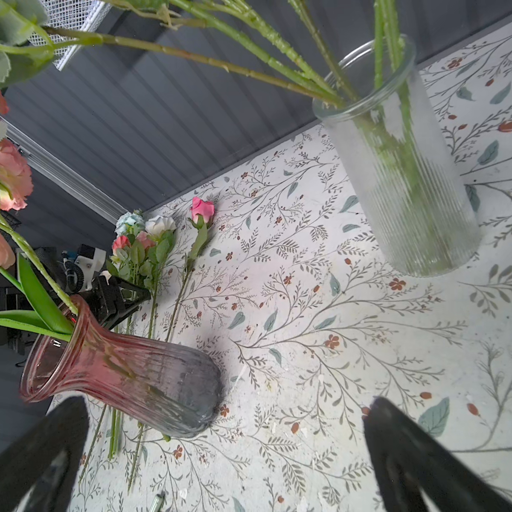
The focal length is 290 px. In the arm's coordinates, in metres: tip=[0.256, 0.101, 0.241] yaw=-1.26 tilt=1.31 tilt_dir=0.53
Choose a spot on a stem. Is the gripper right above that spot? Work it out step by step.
Stem: pixel (340, 79)
Where the gripper would land: (408, 485)
Offset right in the picture ~ 0.088 m, after correcting for the viewing angle (in raw pixels, the point is left of the landing spot)
Offset up in the picture ~ 0.203 m
Picture right, in the arm's axes = (cos(yaw), sin(yaw)) = (cos(-1.26), sin(-1.26)) = (0.306, -0.952)
Picture up, in the arm's axes = (-sin(yaw), cos(yaw)) = (0.952, 0.306)
Move = offset right * picture right + offset up * picture up = 0.088 * (0.306, -0.952) + 0.203 * (0.952, 0.306) = (0.220, -0.022) m
Goal = tip + move = (0.256, 0.101) + (0.220, -0.022) = (0.476, 0.079) m
Distance to move = sqrt(0.220**2 + (-0.022)**2) = 0.221 m
Lined up (within 0.02 m)? 0.221 >= 0.02, so no
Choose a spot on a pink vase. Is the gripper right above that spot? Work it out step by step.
Pink vase: pixel (158, 379)
Where the gripper would land: (408, 485)
Offset right in the picture ~ -0.199 m
Offset up in the picture ~ 0.096 m
Picture right, in the arm's axes = (cos(yaw), sin(yaw)) = (cos(-1.26), sin(-1.26)) = (0.306, -0.952)
Picture up, in the arm's axes = (-sin(yaw), cos(yaw)) = (0.952, 0.306)
Move = offset right * picture right + offset up * picture up = -0.199 * (0.306, -0.952) + 0.096 * (0.952, 0.306) = (0.030, 0.219) m
Goal = tip + move = (0.256, 0.101) + (0.030, 0.219) = (0.286, 0.320) m
Distance to move = sqrt(0.030**2 + 0.219**2) = 0.221 m
Lined up (within 0.02 m)? 0.221 >= 0.02, so no
